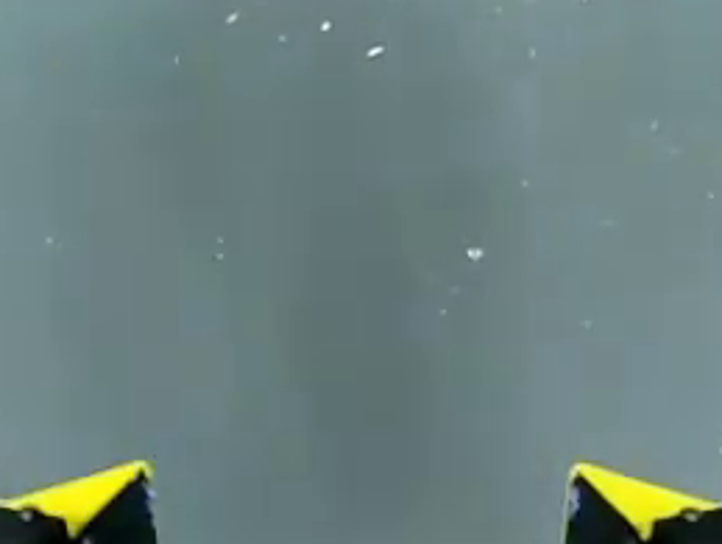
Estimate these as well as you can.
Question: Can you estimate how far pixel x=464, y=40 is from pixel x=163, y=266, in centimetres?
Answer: 16.4 centimetres.

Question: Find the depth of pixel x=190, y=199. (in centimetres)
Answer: 23.8 centimetres.

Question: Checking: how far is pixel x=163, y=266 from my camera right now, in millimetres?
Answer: 237 millimetres.

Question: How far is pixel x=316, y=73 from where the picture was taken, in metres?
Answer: 0.241 metres.

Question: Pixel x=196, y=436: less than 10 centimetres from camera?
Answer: No.

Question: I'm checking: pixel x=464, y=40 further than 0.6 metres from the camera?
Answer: No.

